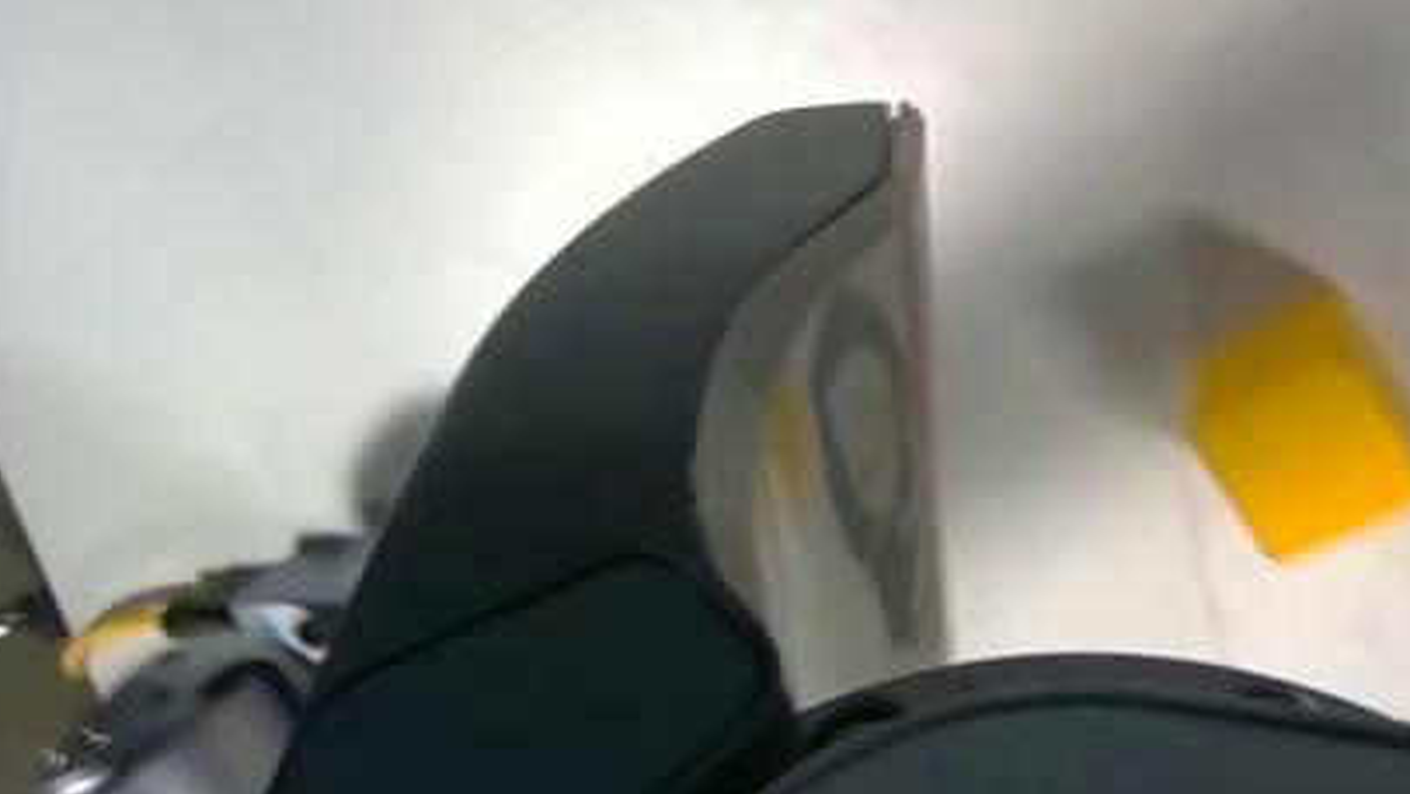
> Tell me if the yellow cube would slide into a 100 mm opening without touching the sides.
yes
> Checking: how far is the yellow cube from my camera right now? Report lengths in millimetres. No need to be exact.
That's 292 mm.
